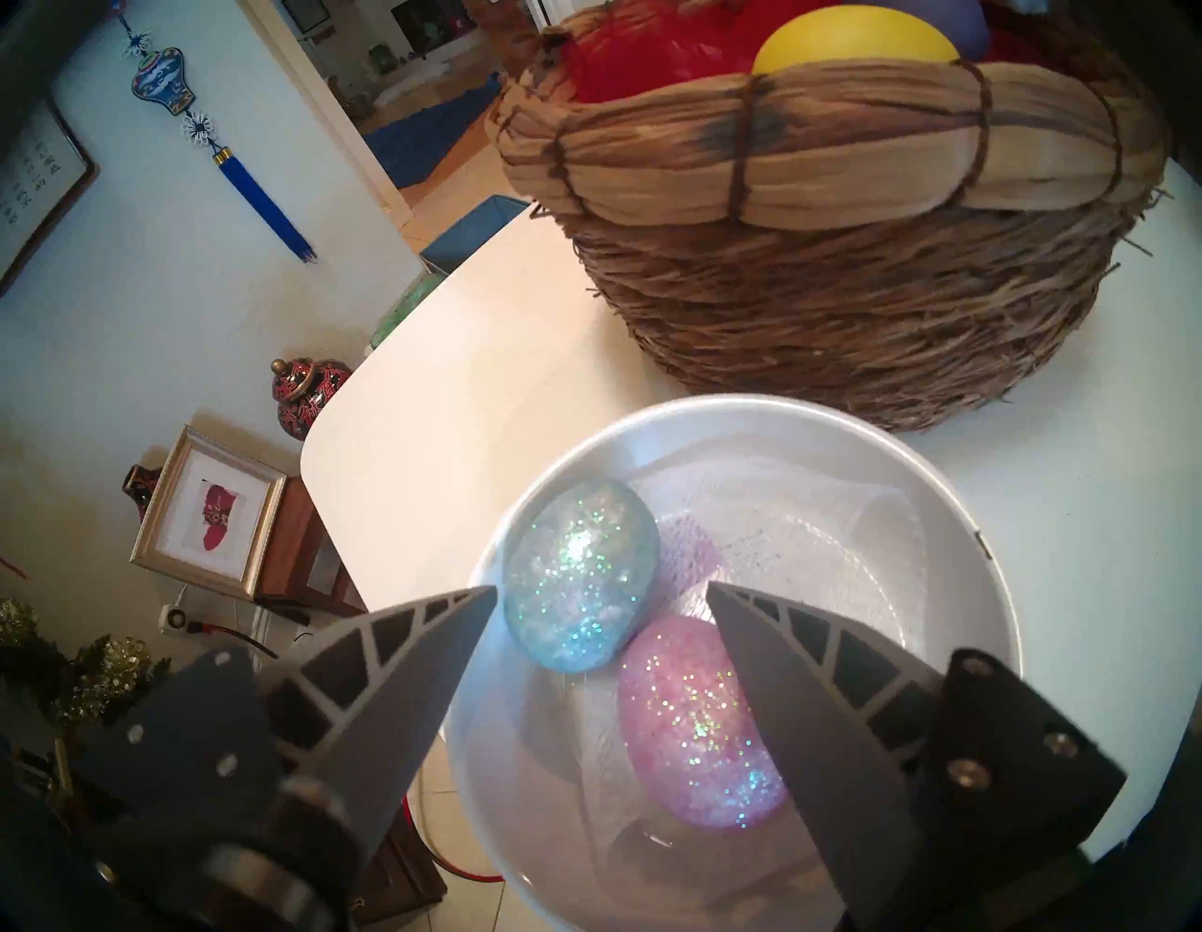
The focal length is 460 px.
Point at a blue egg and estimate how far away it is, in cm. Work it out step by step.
Position in the image: (579, 571)
Endpoints: (523, 648), (642, 501)
Size in the image = √((642 − 523)² + (648 − 501)²) = 189 px
Real size ≈ 4.9 cm
Depth = focal length × real size ÷ size in the image = 460 × 4.9 ÷ 189 = 11.9 cm
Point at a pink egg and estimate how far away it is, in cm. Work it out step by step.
Position in the image: (688, 723)
Endpoints: (645, 628), (731, 829)
Size in the image = √((731 − 645)² + (829 − 628)²) = 219 px
Real size ≈ 4.7 cm
Depth = focal length × real size ÷ size in the image = 460 × 4.7 ÷ 219 = 9.9 cm
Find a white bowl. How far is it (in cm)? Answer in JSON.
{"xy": [961, 584], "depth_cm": 9.7}
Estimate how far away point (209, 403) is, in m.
0.98
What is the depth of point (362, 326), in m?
1.26
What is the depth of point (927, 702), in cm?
6.2
